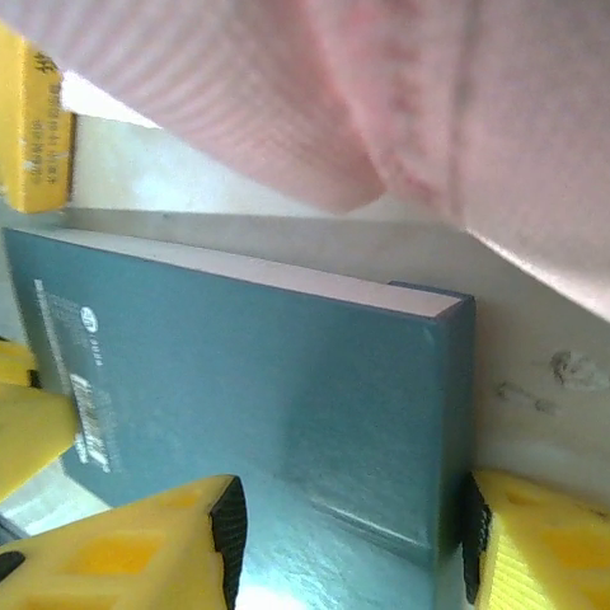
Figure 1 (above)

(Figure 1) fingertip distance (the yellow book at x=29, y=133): 0.117 metres
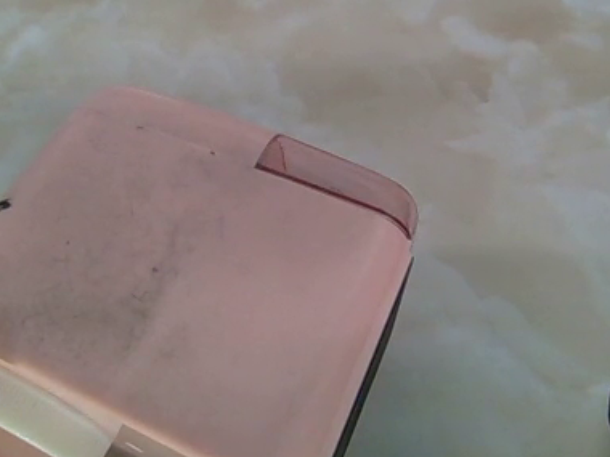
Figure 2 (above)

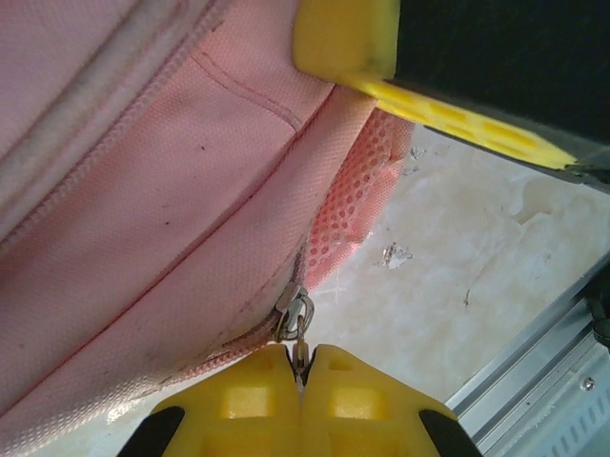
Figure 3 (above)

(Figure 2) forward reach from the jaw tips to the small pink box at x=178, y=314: 0.010 metres
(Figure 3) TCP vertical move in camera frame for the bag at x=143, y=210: Up
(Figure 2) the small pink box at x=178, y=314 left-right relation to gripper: Left
